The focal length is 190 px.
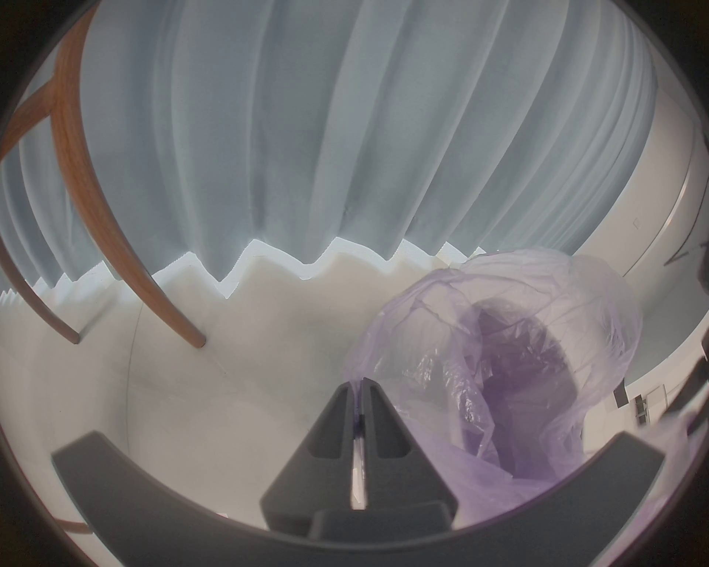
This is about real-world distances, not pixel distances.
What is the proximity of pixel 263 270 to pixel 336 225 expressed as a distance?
19.9 centimetres

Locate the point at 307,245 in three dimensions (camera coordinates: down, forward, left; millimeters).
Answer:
(-79, 384, 98)

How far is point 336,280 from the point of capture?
0.450 m

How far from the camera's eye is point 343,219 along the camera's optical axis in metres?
0.447

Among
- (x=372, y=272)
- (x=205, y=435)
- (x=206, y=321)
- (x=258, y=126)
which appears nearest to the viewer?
(x=205, y=435)

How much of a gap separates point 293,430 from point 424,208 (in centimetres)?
55.7

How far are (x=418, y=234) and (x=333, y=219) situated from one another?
0.848 ft

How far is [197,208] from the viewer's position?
0.207m

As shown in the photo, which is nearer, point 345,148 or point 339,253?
point 345,148

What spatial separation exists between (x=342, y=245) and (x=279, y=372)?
0.342 meters

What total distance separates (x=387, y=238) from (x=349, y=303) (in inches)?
6.92

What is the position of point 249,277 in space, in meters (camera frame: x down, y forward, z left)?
(-0.013, 0.386, 0.229)

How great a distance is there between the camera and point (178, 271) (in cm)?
33.8

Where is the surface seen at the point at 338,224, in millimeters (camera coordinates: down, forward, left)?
(-142, 446, 39)

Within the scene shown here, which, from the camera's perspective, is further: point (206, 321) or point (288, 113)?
point (206, 321)

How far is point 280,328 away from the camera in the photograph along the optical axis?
341mm

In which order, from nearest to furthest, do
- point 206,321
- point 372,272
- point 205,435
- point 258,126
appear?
point 205,435
point 258,126
point 206,321
point 372,272

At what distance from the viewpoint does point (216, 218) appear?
0.254 m

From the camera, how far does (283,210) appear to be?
1.130 ft

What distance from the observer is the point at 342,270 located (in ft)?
1.553

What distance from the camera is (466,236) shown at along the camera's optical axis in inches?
23.17

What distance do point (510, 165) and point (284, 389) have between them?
0.758 meters

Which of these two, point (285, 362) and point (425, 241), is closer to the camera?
point (285, 362)
